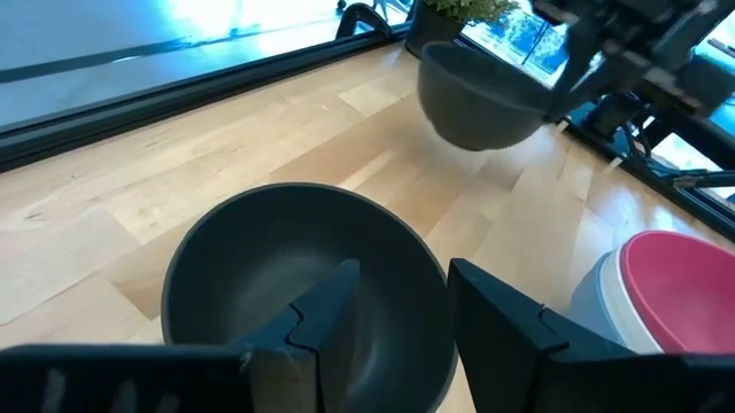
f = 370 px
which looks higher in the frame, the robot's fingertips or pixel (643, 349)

The robot's fingertips.

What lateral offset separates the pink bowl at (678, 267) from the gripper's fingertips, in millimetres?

258 millimetres to the right.

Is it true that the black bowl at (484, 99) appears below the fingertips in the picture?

No.

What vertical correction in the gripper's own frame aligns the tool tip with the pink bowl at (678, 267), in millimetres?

102 millimetres down.

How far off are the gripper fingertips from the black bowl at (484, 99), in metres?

0.27 metres.

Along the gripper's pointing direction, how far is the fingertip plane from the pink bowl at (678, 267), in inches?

7 inches.

